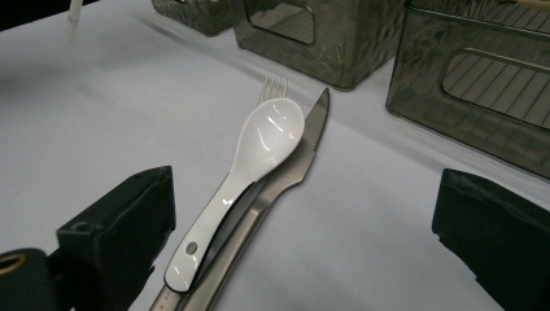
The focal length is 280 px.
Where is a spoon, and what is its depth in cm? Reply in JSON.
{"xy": [271, 131], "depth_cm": 19.1}
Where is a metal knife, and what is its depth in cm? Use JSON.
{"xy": [286, 178], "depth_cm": 18.1}
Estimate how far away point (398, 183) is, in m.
0.169
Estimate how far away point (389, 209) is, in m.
0.158
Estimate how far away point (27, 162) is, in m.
0.222
